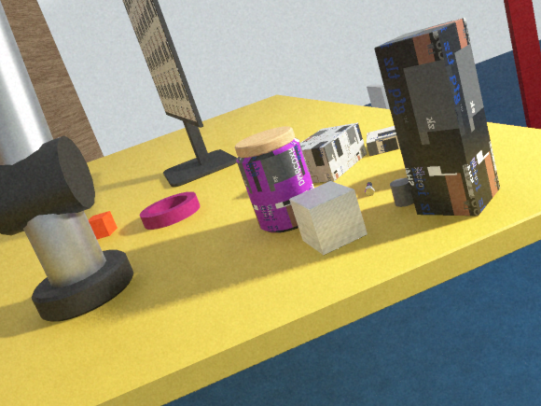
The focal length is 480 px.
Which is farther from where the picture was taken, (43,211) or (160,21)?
(160,21)

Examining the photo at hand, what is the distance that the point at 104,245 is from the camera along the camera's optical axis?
85.7 cm

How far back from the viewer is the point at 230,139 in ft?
4.828

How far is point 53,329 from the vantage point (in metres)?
0.597

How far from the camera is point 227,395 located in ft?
5.266

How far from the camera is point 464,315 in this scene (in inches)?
62.94

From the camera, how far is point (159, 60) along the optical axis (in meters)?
1.065

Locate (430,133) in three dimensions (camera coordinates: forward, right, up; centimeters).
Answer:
(51.2, 17.0, 7.5)

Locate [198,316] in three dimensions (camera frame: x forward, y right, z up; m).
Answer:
(0.513, -0.076, -0.119)

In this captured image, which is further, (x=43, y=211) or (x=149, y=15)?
(x=149, y=15)

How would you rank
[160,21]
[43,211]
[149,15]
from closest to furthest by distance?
[43,211]
[160,21]
[149,15]

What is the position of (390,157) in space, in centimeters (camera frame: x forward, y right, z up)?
(80.6, 20.0, 7.7)

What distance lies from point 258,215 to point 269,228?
23 mm

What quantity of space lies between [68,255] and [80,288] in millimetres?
46

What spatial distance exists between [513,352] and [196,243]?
3.588ft

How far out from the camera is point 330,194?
21.76 inches

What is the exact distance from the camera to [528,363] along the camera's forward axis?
4.378ft

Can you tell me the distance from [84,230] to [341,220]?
0.333 m

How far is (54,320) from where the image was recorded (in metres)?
0.611

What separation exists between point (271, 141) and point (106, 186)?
93.0cm

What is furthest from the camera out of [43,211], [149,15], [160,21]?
[149,15]

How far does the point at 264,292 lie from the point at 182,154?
41.36 inches
